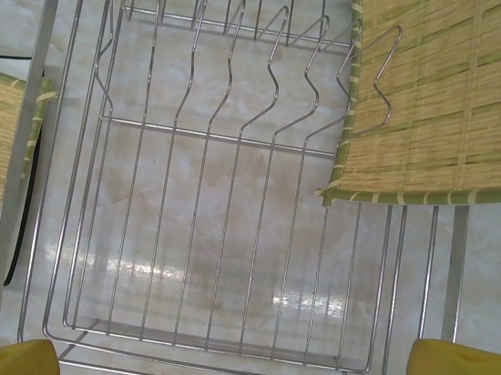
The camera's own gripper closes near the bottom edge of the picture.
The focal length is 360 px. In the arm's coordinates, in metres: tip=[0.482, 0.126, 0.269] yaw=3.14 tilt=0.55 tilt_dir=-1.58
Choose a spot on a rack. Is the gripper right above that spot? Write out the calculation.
Rack: pixel (213, 136)
Spot straight below the gripper: (230, 284)
Gap right in the image ≈ -0.016 m
Gap up in the image ≈ 0.145 m
Image right, in the arm's axes = (cos(yaw), sin(yaw)) = (cos(3.14), sin(3.14)) = (-1.000, 0.002)
Image up, in the arm's axes = (-sin(yaw), cos(yaw)) = (-0.002, -1.000)
Move = gap right * image right + gap up * image up = -0.016 * (-1.000, 0.002) + 0.145 * (-0.002, -1.000) = (0.016, -0.145) m
Goal = tip + move = (0.482, 0.126) + (0.016, -0.145) = (0.498, -0.019) m
Length of the move = sqrt(0.016^2 + (-0.145)^2) = 0.146 m
Lined up (within 0.02 m)? 0.146 >= 0.02, so no
